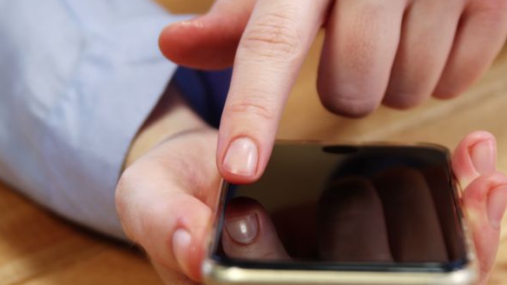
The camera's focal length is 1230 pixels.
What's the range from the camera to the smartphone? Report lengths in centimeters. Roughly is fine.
around 36cm
